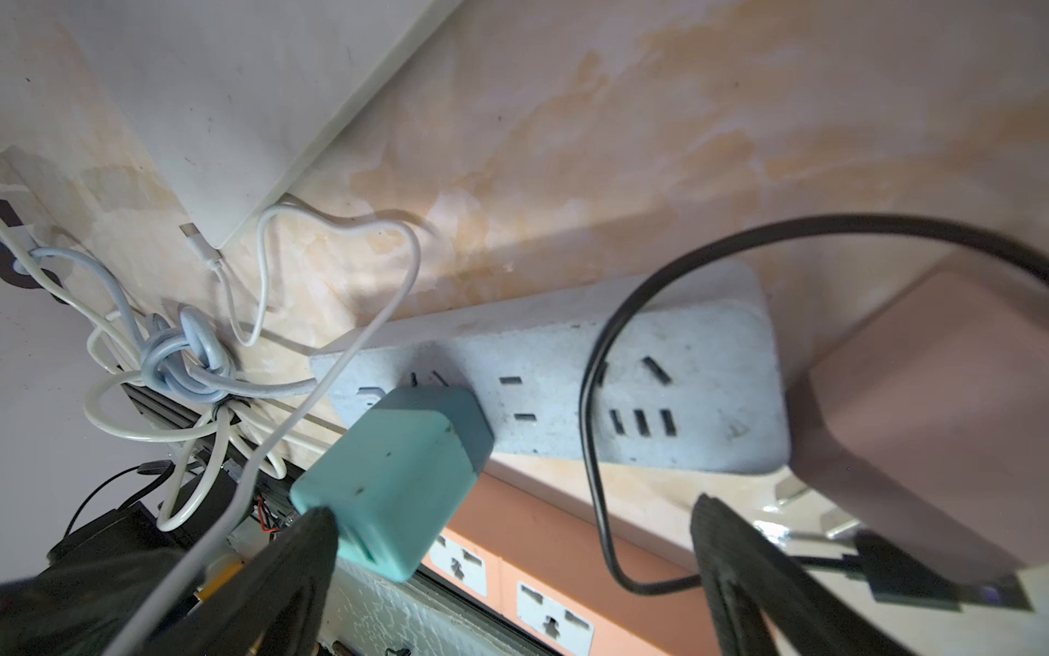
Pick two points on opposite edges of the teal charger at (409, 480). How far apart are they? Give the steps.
Physical size ≈ 4.1 cm
Opposite edges: (354, 423), (449, 520)
Size in pixels = √((449 − 354)² + (520 − 423)²) = 136 px
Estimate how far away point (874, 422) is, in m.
0.07
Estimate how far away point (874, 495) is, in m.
0.08
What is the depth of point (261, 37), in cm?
11.7
